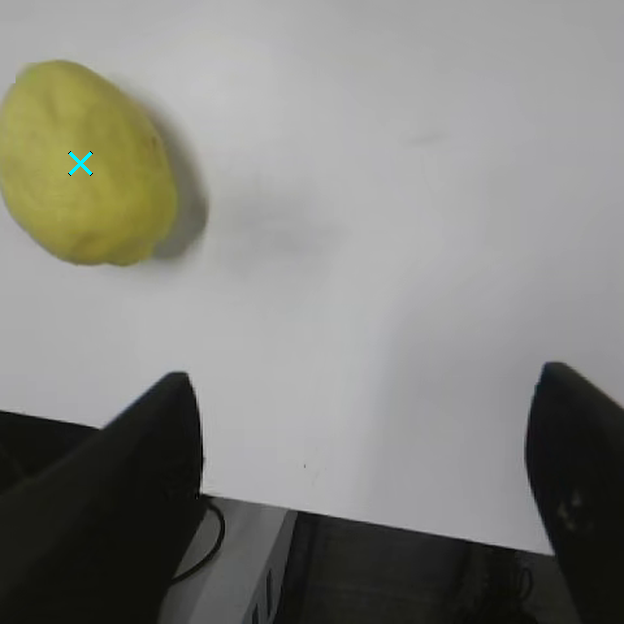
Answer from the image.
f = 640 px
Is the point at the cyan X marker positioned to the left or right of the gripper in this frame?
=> Going by the photo, left.
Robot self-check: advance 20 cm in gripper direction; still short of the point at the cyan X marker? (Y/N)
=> N
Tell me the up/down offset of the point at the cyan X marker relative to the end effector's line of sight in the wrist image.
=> A correction of 2.3 cm up.
